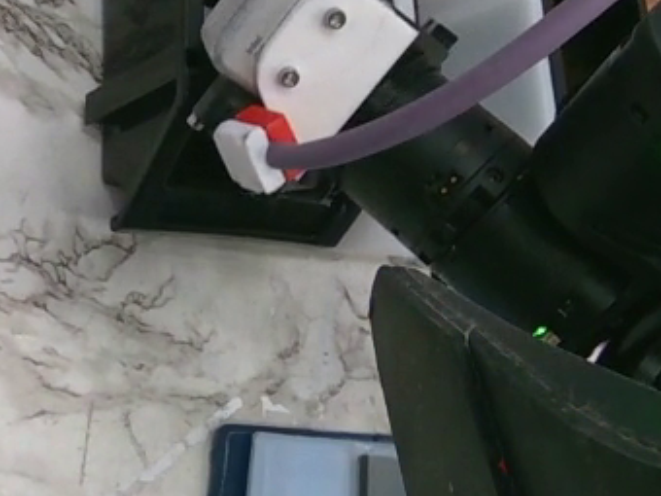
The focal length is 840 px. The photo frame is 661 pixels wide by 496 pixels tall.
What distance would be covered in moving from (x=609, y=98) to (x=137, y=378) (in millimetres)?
217

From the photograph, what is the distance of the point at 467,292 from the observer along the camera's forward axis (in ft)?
0.980

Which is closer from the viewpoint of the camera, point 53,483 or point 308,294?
point 53,483

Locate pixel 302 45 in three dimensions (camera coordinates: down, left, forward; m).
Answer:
(-0.057, 0.009, 0.238)

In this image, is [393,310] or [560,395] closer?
[560,395]

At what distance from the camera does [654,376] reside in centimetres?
27.0

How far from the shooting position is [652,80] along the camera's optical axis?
0.232 metres

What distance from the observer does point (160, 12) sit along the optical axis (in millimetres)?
320

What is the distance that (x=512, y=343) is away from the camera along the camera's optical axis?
0.366 feet

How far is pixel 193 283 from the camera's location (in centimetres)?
38.4

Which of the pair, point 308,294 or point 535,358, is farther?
point 308,294

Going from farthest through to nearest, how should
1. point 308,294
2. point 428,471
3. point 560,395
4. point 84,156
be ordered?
point 308,294 > point 84,156 > point 428,471 > point 560,395

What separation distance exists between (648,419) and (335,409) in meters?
0.356

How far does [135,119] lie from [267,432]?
15.5cm

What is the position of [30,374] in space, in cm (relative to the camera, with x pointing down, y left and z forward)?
(5.1, 11.9, 32.3)

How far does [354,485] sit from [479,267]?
17.3 centimetres

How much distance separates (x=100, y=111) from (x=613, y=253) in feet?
0.664

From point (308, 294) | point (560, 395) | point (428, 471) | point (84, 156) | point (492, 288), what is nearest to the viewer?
point (560, 395)

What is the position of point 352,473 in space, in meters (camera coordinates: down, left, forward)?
(0.107, -0.008, 0.423)

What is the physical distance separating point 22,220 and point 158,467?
0.395 ft

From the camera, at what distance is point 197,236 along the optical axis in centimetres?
39.0

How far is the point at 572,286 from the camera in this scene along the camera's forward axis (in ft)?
0.922

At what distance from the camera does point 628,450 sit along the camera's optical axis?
0.078m
